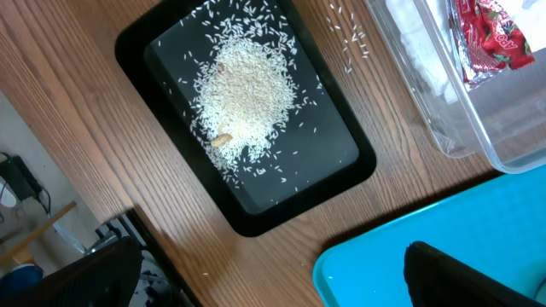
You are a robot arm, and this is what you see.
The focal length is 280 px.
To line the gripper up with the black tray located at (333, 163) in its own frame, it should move 7.3 cm right and 8.9 cm down.
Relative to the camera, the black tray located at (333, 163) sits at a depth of 34.6 cm.
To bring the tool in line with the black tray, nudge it right.
